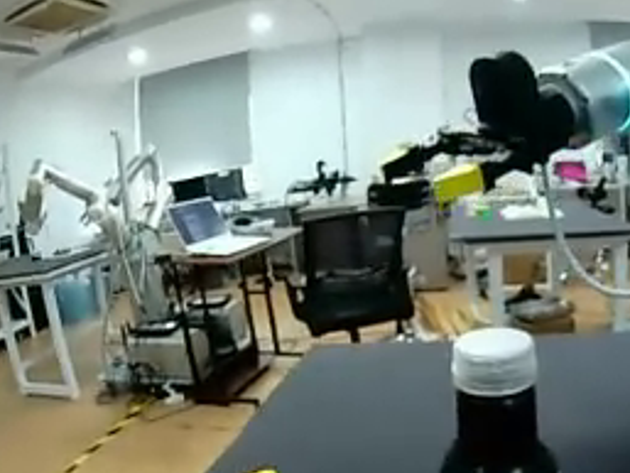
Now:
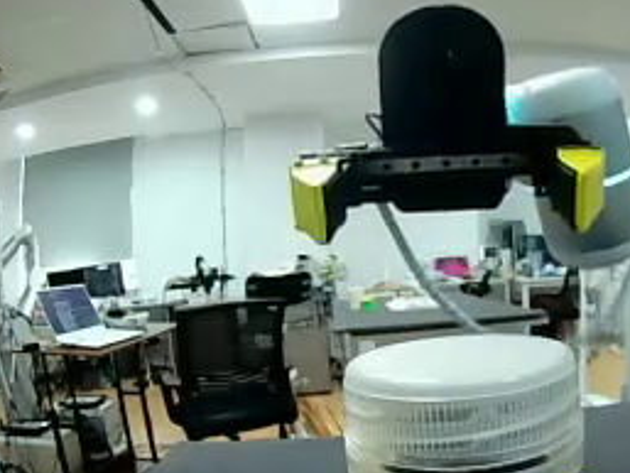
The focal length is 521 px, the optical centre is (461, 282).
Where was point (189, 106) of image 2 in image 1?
[304, 20]
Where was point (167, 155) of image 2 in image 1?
[284, 65]
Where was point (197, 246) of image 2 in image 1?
[318, 150]
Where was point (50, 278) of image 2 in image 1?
[174, 189]
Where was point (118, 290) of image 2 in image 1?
[240, 193]
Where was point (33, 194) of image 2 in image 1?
[149, 110]
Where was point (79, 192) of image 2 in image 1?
[198, 106]
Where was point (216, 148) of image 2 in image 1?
[334, 56]
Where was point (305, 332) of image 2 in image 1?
[423, 233]
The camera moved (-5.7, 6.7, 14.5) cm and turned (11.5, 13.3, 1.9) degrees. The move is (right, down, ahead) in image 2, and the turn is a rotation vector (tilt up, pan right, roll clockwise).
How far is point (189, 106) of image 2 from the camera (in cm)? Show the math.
Match in image 1: (304, 20)
Lens distortion: too large to triangulate
Depth ~ 399.0 cm
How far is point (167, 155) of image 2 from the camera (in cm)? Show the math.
Match in image 1: (284, 65)
Lens distortion: too large to triangulate
Depth ~ 443.2 cm
